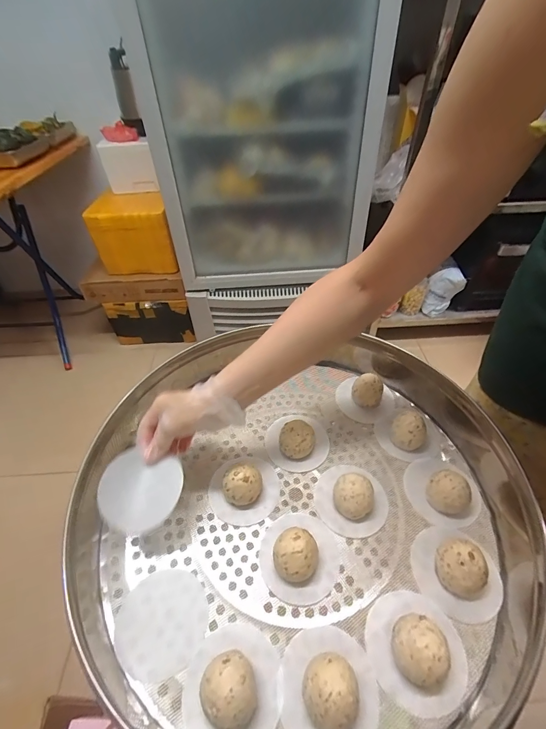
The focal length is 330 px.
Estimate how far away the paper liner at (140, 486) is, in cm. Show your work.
Opposite edges: (135, 446), (135, 536)
True size ~ 10.7 cm
Size in pixels = 536 - 446 = 90 px
Distance from the camera = focal length * true size / size in pixels = 330 * 10.7 / 90 = 39.2 cm
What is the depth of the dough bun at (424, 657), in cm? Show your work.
Opposite edges: (421, 614), (421, 689)
True size ~ 7.3 cm
Size in pixels = 689 - 614 = 75 px
Distance from the camera = focal length * true size / size in pixels = 330 * 7.3 / 75 = 32.1 cm
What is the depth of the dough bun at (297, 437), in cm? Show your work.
Opposite edges: (297, 419), (297, 461)
True size ~ 6.2 cm
Size in pixels = 461 - 419 = 42 px
Distance from the camera = focal length * true size / size in pixels = 330 * 6.2 / 42 = 48.7 cm
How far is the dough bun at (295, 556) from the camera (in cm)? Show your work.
Opposite edges: (295, 527), (295, 586)
True size ~ 6.9 cm
Size in pixels = 586 - 527 = 59 px
Distance from the camera = focal length * true size / size in pixels = 330 * 6.9 / 59 = 38.6 cm
